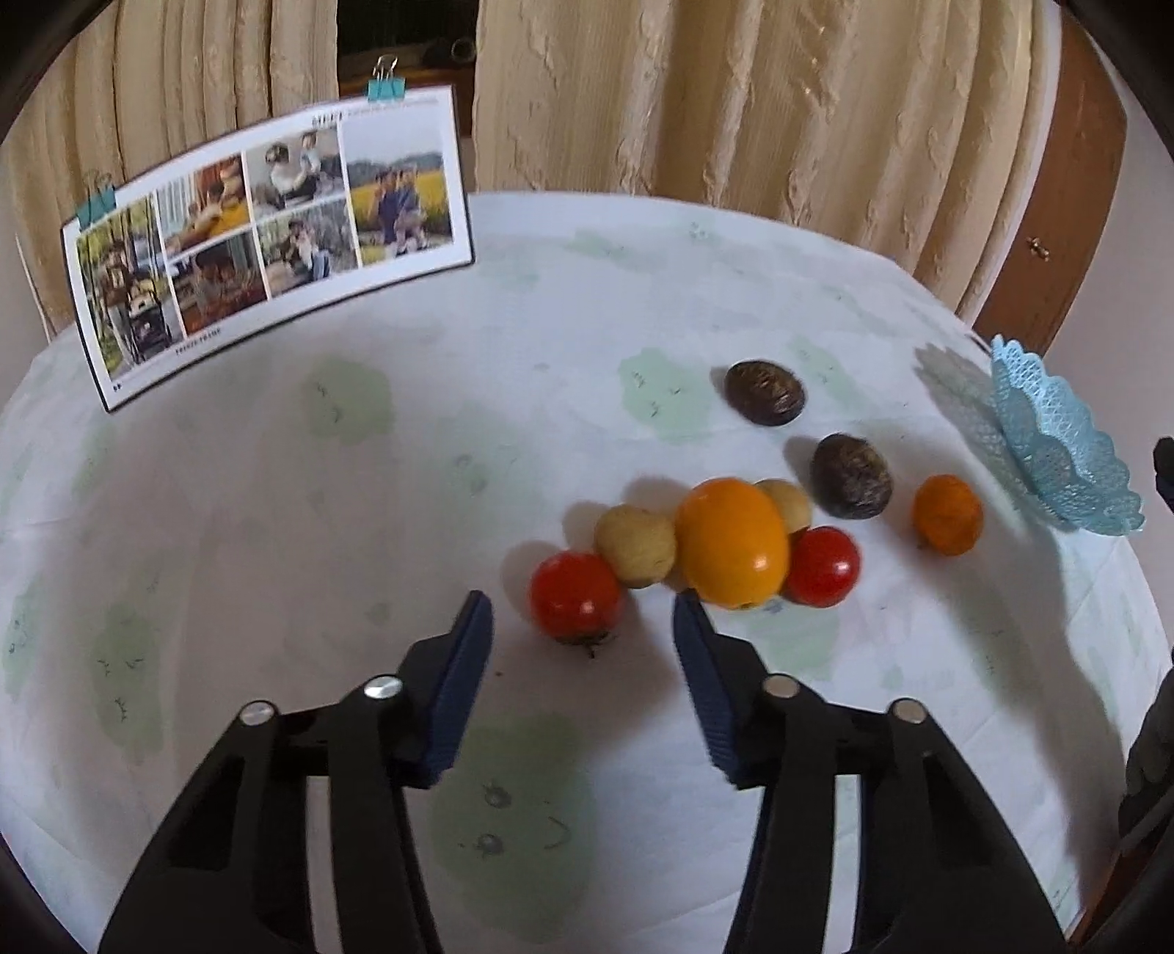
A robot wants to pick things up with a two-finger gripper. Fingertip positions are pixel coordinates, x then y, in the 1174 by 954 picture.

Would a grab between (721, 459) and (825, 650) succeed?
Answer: No

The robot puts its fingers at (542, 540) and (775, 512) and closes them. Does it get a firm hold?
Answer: No

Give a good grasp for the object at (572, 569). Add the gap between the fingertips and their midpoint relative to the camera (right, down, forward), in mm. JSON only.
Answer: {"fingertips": [[615, 480], [739, 674]], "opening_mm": 81, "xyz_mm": [30, 28, 144]}

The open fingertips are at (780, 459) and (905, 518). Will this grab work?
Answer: Yes

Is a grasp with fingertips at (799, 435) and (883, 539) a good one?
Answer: Yes

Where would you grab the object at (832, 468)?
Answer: [[790, 443], [897, 529]]

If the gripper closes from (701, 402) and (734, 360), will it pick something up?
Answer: No

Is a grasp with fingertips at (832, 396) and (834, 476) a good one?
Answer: No

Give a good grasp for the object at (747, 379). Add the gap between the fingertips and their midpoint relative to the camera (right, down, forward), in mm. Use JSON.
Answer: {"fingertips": [[723, 364], [802, 436]], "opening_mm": 59, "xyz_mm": [91, -44, 214]}

